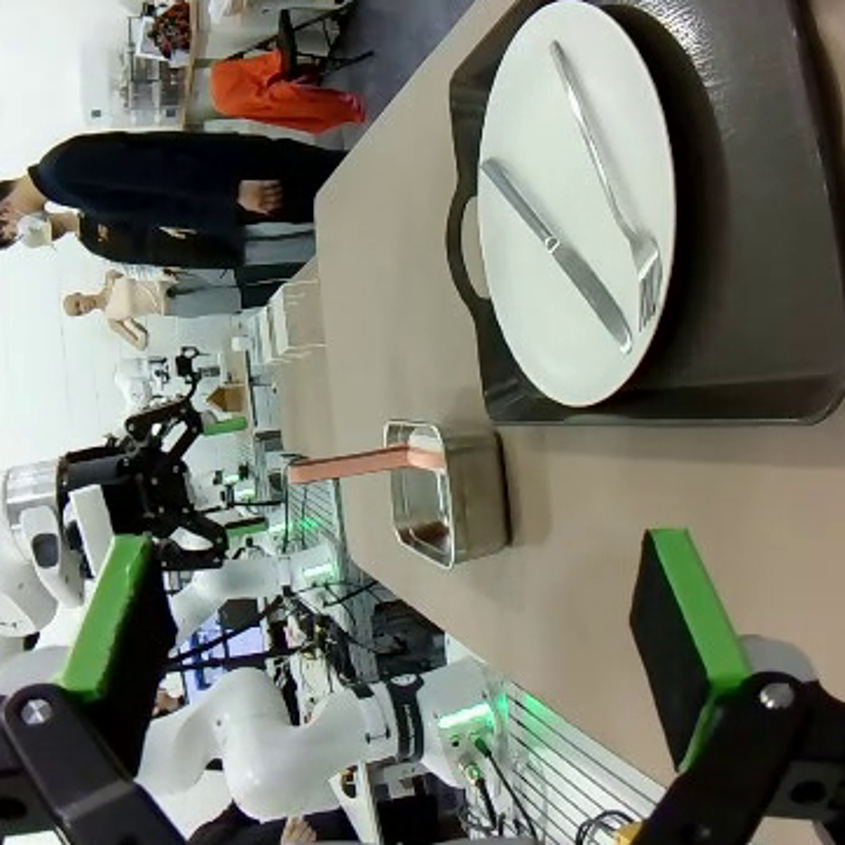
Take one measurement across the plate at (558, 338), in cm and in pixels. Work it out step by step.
Physical size ~ 25.6 cm
Opposite edges: (576, 1), (576, 406)
Size in pixels = 406 - 1 = 405 px
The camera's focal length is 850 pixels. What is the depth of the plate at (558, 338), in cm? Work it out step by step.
Distance from the camera = focal length * physical size / size in pixels = 850 * 25.6 / 405 = 53.7 cm
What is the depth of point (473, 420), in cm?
77.9
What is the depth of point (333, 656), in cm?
230.6
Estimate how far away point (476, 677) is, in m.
1.16
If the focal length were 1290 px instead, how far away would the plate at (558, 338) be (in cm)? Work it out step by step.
Distance from the camera = focal length * physical size / size in pixels = 1290 * 25.6 / 405 = 81.5 cm
